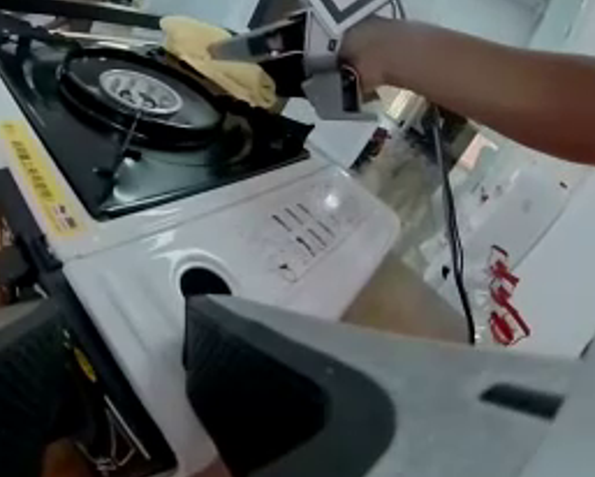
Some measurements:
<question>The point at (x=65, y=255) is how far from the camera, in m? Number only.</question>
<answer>0.108</answer>
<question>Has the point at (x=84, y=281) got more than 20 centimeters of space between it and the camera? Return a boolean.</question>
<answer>false</answer>
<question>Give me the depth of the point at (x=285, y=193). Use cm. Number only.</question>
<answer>22.9</answer>
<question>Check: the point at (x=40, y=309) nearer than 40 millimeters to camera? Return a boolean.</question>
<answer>false</answer>
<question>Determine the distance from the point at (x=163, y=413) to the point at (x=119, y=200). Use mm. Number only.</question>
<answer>90</answer>
